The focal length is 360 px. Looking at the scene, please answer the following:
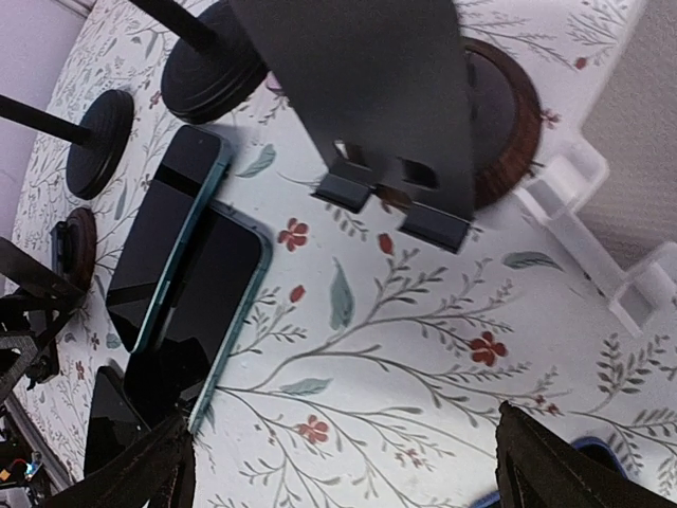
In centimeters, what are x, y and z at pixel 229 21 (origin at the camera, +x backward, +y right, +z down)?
(-20.8, -7.7, -16.0)

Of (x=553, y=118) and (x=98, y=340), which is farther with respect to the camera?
(x=98, y=340)

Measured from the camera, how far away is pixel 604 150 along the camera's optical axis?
0.082 metres

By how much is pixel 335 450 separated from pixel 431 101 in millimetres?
149

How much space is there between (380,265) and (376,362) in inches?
1.67

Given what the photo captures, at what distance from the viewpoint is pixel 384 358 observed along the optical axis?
0.149 m

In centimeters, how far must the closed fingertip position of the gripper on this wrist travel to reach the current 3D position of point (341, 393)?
6.2

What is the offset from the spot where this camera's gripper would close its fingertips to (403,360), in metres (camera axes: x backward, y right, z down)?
(-0.052, 0.025, -0.007)

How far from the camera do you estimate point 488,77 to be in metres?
0.137

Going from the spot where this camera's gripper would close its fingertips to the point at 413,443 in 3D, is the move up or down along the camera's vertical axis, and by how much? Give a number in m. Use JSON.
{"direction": "down", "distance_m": 0.030}

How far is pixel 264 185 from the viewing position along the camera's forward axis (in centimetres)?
19.1

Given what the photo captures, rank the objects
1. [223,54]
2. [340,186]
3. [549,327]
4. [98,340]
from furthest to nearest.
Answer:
[98,340]
[223,54]
[340,186]
[549,327]

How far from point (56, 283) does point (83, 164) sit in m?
0.114

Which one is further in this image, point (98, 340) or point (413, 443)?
point (98, 340)

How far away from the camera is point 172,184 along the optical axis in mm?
205

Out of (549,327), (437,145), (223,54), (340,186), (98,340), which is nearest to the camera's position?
(437,145)

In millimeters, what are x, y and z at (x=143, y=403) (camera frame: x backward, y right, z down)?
(-195, -127, 98)

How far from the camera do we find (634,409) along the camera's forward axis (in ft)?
0.330

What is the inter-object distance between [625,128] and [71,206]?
42.6 centimetres

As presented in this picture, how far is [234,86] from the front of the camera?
0.201 m

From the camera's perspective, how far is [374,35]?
72 millimetres

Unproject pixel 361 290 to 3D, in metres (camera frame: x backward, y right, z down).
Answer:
(-0.158, 0.009, 0.017)

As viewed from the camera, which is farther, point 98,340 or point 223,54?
point 98,340

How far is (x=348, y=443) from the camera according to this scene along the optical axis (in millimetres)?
149

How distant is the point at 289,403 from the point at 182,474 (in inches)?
3.26

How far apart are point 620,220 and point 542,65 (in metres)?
0.090

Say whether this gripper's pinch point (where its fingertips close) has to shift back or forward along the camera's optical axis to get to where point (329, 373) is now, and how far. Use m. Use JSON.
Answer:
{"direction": "forward", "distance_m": 0.065}
